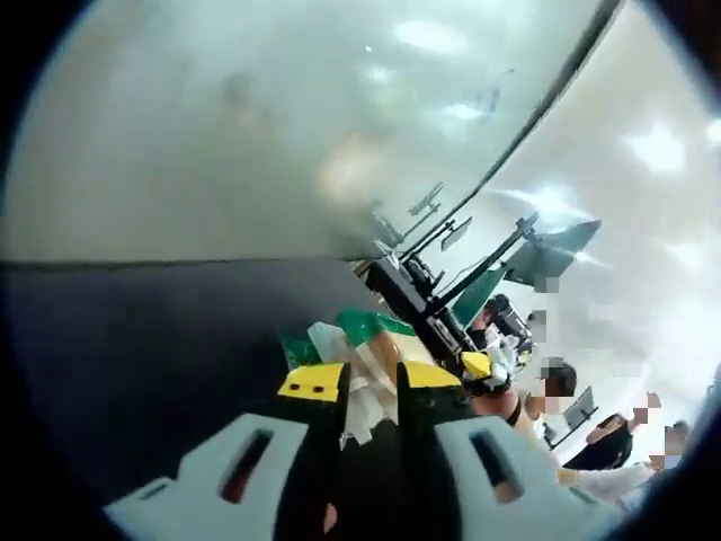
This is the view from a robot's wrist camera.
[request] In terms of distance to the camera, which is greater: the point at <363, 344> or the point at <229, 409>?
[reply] The point at <363, 344>
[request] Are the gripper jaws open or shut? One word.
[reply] Open
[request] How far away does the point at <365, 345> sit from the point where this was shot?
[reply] About 18.2 centimeters
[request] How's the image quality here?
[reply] Soft and hazy, with bright glare
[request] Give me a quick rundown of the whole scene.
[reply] A gripper with grey and yellow jaws is in the foreground, with a crinkled green and clear item just beyond its tips against a dark surface. Several people and some monitors on stands are off to the right in a bright room. The view is tilted, with a big pale, glossy surface filling the upper left.
